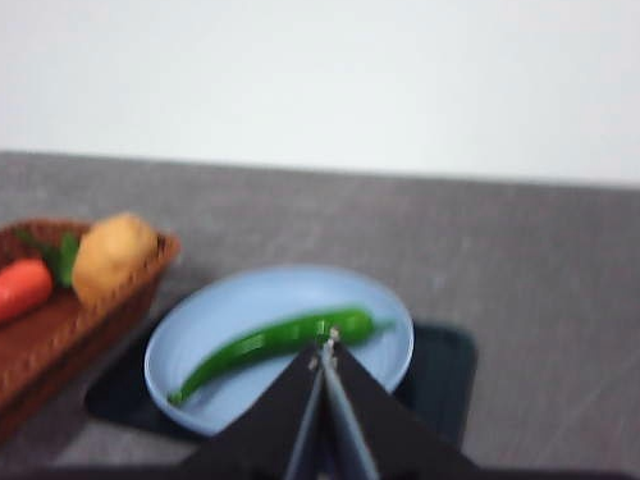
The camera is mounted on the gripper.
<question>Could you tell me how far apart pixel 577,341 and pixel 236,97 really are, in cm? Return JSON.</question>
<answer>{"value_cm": 55.6}</answer>
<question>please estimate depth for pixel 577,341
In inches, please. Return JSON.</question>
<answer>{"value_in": 17.7}</answer>
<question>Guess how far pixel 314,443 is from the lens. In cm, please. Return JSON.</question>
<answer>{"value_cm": 10.8}</answer>
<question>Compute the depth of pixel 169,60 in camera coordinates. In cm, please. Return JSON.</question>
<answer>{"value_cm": 81.5}</answer>
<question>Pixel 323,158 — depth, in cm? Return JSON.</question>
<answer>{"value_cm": 81.3}</answer>
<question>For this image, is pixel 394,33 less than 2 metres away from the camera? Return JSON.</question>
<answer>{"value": true}</answer>
